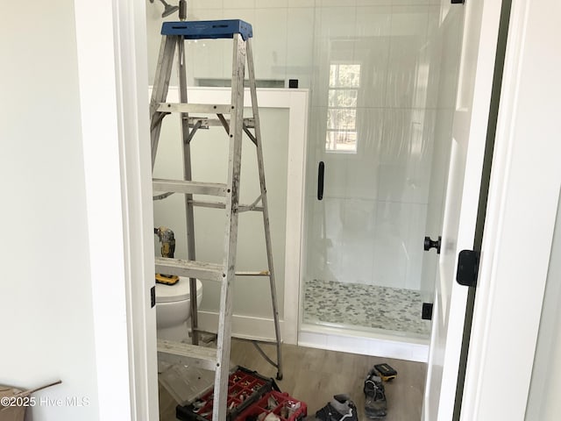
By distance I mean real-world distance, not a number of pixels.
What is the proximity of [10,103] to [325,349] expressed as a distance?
216 centimetres

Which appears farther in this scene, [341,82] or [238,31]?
[341,82]

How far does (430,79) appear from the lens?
2887 mm

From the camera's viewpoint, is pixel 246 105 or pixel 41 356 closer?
pixel 41 356

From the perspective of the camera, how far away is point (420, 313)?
288 centimetres

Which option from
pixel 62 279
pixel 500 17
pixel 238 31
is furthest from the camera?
pixel 238 31

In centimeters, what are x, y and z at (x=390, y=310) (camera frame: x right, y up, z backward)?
(75, -68, -296)

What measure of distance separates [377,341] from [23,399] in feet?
6.32

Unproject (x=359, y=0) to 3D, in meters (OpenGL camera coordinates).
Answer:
(0.52, 1.39, -2.87)

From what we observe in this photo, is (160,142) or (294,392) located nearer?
(294,392)

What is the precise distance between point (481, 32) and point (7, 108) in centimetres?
100

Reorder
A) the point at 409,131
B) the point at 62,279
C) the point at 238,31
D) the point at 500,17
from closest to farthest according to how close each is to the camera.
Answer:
the point at 500,17
the point at 62,279
the point at 238,31
the point at 409,131

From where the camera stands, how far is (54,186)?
0.96m

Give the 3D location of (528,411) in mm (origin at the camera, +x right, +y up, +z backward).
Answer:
(465, -377, -815)

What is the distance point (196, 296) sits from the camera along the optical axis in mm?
2254

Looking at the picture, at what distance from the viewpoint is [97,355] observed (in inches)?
39.5

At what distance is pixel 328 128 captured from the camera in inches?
123

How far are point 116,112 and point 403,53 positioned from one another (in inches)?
98.1

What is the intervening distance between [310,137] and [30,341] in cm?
240

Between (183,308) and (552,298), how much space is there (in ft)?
5.61

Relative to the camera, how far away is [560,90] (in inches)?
28.2

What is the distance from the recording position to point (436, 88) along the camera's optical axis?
113 inches

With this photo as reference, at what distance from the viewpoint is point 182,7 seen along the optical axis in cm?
188
